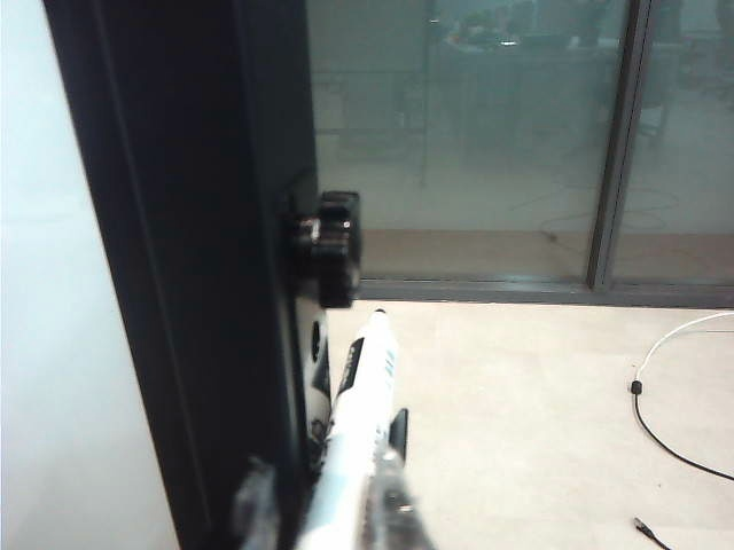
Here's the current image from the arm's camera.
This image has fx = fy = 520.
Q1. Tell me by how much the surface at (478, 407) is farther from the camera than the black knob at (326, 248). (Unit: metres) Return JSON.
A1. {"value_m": 1.28}

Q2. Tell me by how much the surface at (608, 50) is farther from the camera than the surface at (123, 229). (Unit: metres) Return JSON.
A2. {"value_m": 1.43}

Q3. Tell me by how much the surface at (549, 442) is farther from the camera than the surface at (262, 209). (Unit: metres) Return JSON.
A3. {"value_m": 1.18}

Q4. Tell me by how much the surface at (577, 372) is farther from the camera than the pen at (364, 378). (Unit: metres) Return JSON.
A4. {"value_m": 1.38}

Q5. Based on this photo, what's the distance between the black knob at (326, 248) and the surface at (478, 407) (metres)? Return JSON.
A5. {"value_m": 1.36}

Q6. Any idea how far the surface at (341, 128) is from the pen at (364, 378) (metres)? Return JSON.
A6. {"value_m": 1.60}

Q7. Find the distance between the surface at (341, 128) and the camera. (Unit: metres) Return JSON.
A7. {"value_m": 1.65}

